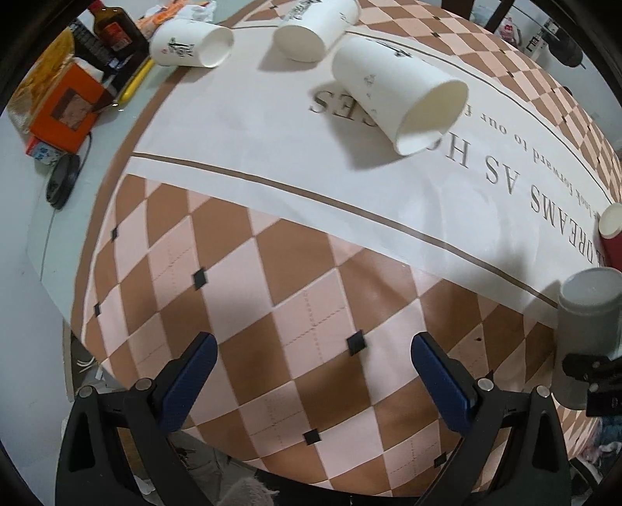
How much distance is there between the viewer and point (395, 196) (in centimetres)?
15.6

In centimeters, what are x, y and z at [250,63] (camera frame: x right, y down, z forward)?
(-6.6, -21.3, 17.9)

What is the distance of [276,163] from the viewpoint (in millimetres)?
164

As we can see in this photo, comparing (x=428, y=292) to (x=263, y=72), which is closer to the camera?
(x=428, y=292)

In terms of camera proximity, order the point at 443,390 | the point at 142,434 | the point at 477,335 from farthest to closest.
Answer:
the point at 477,335 > the point at 443,390 > the point at 142,434

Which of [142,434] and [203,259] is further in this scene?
[203,259]

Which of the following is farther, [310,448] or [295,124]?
[295,124]

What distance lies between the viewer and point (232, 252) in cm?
16.1

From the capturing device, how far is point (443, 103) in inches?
4.71

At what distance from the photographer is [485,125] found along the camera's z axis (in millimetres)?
155

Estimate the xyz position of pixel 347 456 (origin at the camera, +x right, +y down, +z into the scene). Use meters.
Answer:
(0.027, 0.149, 0.139)

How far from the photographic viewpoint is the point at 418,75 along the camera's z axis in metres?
0.096

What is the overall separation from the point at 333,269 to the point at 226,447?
0.566 ft

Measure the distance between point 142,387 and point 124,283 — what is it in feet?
0.507

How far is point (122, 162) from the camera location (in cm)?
18.1

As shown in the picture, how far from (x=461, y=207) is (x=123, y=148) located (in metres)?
0.343

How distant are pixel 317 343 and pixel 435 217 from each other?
0.120m

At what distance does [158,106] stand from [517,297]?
40.4 centimetres

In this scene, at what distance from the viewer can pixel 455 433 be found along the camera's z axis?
134mm

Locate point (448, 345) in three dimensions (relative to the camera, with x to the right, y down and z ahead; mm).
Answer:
(97, 58, 143)

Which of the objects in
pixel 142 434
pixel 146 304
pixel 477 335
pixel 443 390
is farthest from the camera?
pixel 146 304

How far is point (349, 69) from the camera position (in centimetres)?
12.6

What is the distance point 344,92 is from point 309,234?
13.2cm
